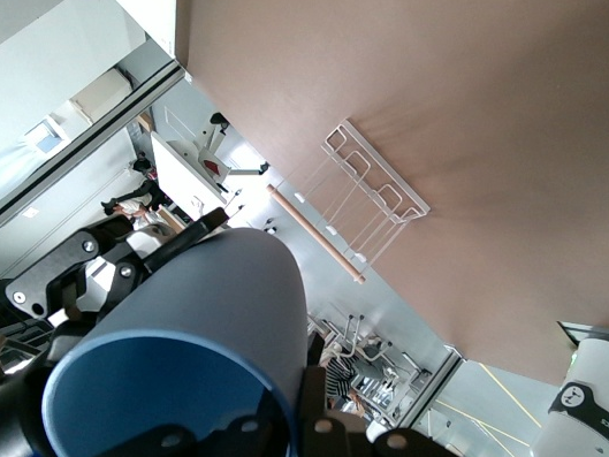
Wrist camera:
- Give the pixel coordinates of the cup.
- (188, 322)
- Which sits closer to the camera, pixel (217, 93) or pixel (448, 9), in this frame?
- Pixel (448, 9).
